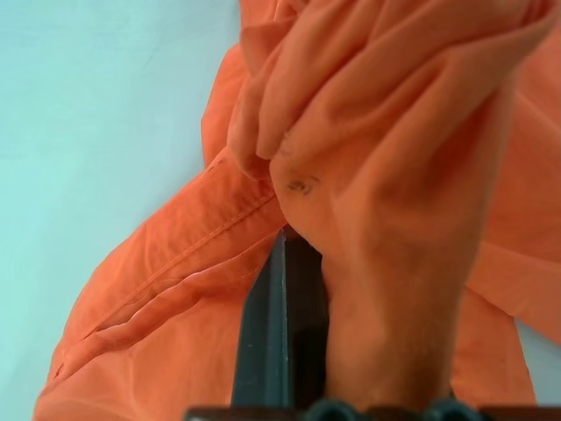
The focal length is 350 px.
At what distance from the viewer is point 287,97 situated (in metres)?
0.07

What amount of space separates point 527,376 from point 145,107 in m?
0.24

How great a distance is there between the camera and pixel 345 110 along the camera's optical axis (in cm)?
6.4

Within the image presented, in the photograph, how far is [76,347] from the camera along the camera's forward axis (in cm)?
11.5

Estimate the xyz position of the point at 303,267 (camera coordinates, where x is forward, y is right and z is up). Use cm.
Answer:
(6.9, 0.4, -1.1)

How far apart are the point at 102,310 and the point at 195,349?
0.04 meters

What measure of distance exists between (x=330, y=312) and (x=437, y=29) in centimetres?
5.8

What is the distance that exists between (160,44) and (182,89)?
0.04 meters

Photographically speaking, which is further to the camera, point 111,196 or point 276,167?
point 111,196

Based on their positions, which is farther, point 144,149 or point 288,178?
point 144,149

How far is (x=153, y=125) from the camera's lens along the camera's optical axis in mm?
205

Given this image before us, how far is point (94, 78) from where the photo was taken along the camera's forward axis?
21.8cm

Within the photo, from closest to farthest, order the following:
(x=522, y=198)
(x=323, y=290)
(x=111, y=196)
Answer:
(x=323, y=290) → (x=522, y=198) → (x=111, y=196)

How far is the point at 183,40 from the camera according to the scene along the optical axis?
0.694 feet

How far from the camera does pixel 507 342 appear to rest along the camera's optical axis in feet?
0.49

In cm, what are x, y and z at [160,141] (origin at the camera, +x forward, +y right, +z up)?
(20.4, -7.1, 4.1)

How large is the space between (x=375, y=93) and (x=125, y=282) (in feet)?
0.31

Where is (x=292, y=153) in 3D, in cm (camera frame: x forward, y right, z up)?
(7.0, 0.2, 1.1)

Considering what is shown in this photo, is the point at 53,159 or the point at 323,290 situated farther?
the point at 53,159

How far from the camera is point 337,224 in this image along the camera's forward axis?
6.6cm

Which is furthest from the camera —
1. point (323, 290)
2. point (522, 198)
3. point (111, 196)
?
point (111, 196)

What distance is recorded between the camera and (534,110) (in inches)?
5.61

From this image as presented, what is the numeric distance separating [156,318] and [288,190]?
0.07m
